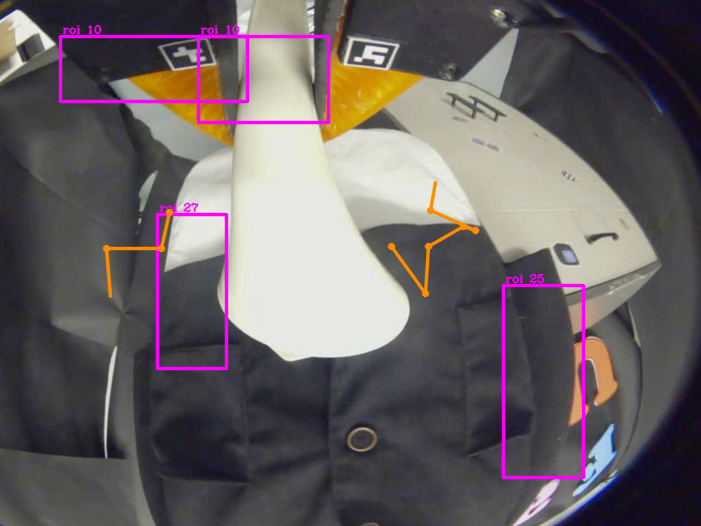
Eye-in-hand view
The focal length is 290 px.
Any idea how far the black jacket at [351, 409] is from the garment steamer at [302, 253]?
approx 15.8 cm

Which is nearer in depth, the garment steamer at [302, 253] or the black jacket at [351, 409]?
The garment steamer is closest.

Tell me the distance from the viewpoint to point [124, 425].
Point [124, 425] sits about 49.5 cm away.

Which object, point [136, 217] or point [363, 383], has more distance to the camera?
Point [136, 217] is the farther one.

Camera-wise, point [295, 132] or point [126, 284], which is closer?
That would be point [295, 132].

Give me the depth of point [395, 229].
I'd estimate 25.2 cm.

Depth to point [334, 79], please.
The depth is 8.6 cm.

